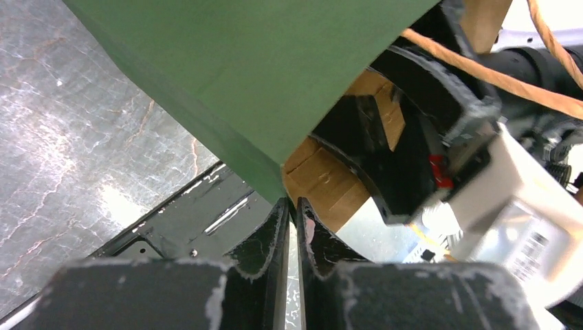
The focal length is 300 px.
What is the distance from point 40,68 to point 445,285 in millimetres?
363

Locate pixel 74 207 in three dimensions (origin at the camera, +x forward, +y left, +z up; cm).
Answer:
(31.4, 23.6, -4.5)

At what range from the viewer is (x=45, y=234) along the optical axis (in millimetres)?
305

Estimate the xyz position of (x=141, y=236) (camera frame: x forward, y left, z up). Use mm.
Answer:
(358, 187, -86)

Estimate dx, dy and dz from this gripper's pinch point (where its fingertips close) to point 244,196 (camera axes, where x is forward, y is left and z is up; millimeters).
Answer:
(270, 71, -25)

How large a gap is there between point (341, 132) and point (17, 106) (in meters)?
0.295

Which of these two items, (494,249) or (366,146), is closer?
(494,249)

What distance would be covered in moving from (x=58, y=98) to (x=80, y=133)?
3.7cm

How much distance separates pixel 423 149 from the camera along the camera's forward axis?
0.156 metres

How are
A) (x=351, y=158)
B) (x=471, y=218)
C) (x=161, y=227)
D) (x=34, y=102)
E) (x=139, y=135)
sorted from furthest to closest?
1. (x=161, y=227)
2. (x=139, y=135)
3. (x=34, y=102)
4. (x=351, y=158)
5. (x=471, y=218)

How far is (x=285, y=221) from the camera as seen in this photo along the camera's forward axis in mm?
112

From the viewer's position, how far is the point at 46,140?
0.941 feet

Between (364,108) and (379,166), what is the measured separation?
0.044m

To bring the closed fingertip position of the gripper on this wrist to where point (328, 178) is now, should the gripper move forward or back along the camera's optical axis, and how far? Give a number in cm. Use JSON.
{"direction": "forward", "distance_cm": 7.2}

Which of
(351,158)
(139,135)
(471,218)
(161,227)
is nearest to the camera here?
(471,218)

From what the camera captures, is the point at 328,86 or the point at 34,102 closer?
the point at 328,86

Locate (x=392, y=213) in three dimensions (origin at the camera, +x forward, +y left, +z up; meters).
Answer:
(0.179, -0.058, -0.029)

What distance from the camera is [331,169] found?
0.224 m

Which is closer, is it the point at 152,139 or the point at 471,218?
the point at 471,218

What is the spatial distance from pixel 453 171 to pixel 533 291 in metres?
0.061

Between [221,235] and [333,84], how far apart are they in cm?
34.6

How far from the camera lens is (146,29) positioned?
0.410ft

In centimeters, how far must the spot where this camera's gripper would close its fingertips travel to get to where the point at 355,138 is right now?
7.6

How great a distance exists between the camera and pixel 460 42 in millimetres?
127

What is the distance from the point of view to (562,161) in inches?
30.62

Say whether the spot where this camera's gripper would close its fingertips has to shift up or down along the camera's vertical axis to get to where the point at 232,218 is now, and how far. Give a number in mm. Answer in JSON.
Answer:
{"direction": "down", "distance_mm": 55}

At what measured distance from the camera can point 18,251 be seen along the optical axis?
0.297 m
